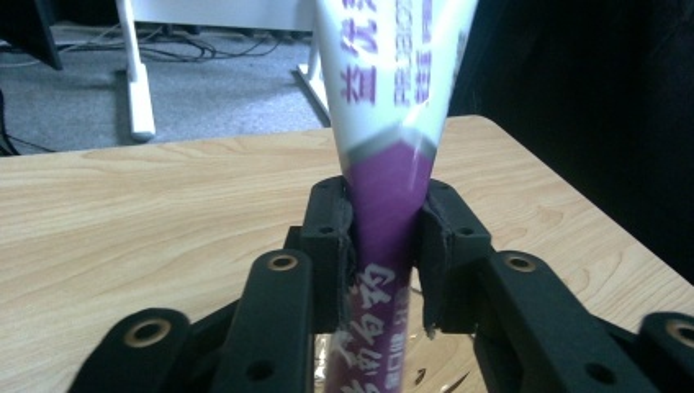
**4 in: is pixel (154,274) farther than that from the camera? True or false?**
true

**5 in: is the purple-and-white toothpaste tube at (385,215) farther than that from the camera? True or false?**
false

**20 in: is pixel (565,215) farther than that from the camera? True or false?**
false

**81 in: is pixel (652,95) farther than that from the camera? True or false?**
false

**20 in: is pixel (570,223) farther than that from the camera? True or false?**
false

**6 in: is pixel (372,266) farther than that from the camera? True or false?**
false

